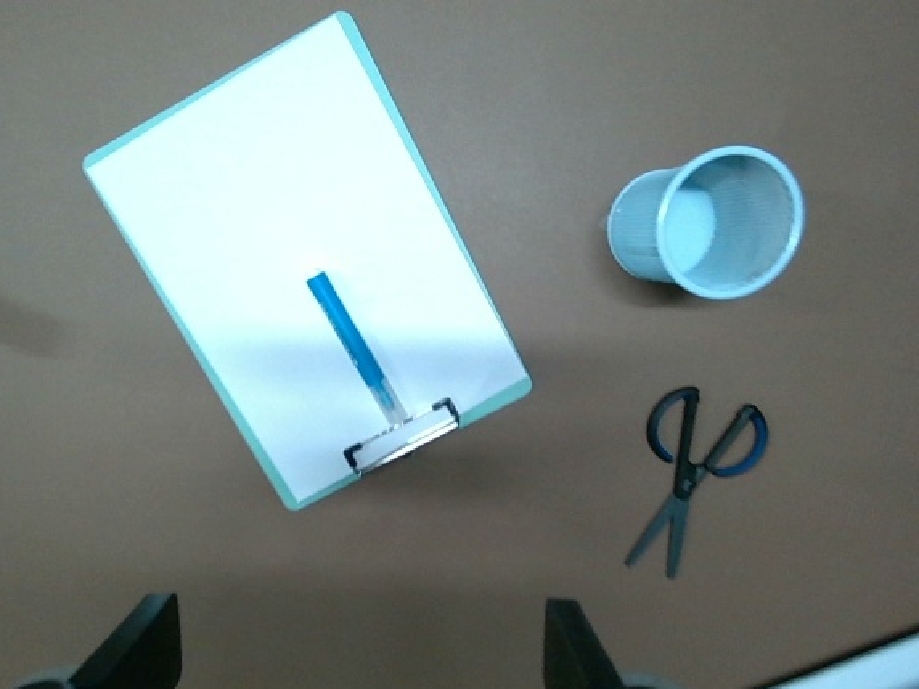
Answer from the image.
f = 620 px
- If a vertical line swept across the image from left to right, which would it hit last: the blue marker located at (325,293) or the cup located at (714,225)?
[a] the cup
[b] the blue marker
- a
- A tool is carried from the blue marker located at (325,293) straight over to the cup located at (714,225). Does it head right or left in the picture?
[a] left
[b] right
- b
